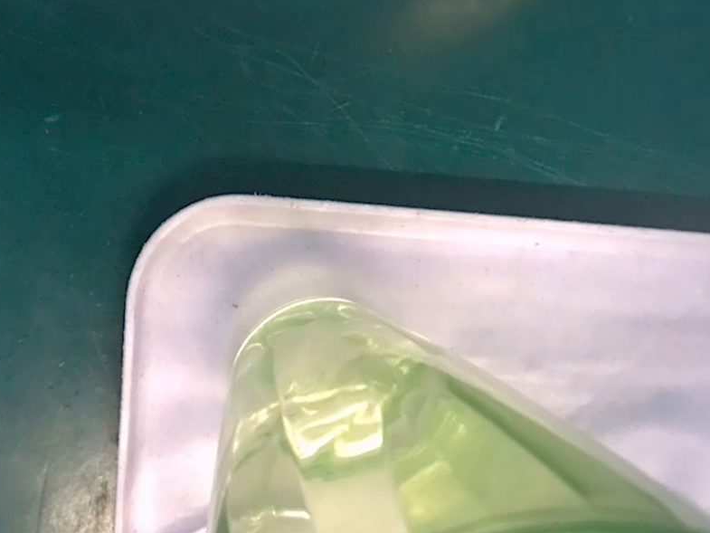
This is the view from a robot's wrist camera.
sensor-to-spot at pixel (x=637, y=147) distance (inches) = 10
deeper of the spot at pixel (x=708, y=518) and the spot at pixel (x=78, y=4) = spot at pixel (x=708, y=518)
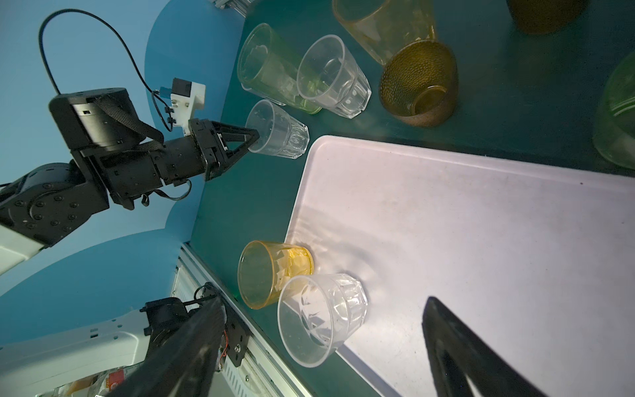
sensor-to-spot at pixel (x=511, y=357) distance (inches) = 8
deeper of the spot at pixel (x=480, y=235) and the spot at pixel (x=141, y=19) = spot at pixel (x=141, y=19)
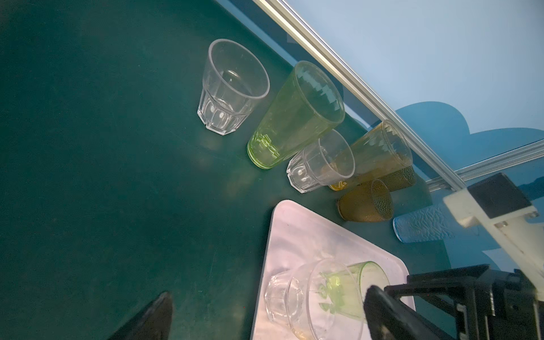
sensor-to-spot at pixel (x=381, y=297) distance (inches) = 3
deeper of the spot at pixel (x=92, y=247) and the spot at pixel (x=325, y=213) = spot at pixel (x=325, y=213)
